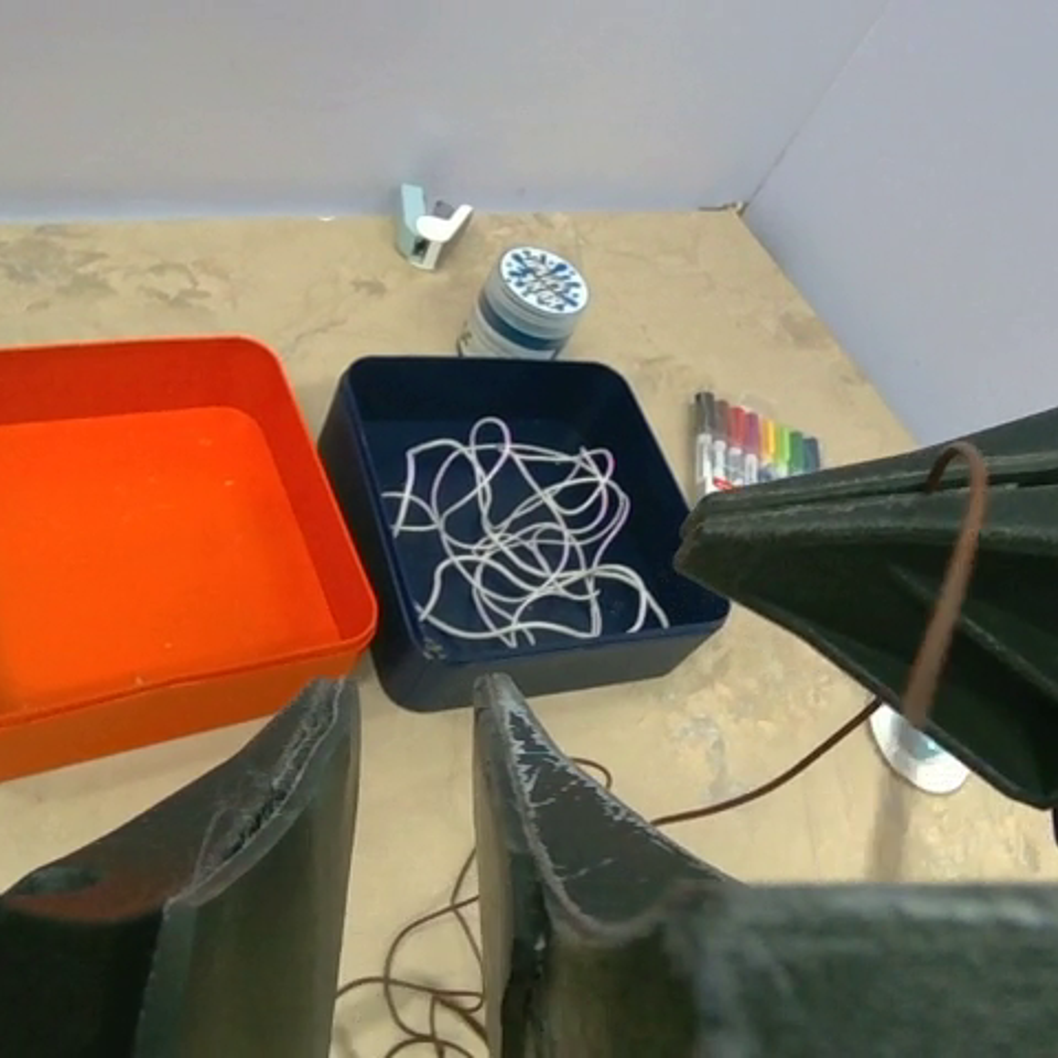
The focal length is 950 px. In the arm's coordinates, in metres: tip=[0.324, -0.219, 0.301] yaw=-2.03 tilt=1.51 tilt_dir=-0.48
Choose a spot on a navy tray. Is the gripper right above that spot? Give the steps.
Navy tray: pixel (397, 664)
Spot straight below the gripper: (193, 1043)
Offset right in the picture ≈ 0.064 m
Offset up in the picture ≈ 0.161 m
Picture right, in the arm's axes = (cos(yaw), sin(yaw)) = (cos(-2.03), sin(-2.03)) = (-0.443, -0.896)
Picture up, in the arm's axes = (-sin(yaw), cos(yaw)) = (0.896, -0.443)
Move = offset right × picture right + offset up × picture up = 0.064 × (-0.443, -0.896) + 0.161 × (0.896, -0.443) = (0.116, -0.129) m
New position = tip + move = (0.324, -0.219) + (0.116, -0.129) = (0.440, -0.348) m
Distance to move = √(0.116² + (-0.129)²) = 0.173 m
Lined up (within 0.02 m)? 0.173 ≥ 0.02, so no
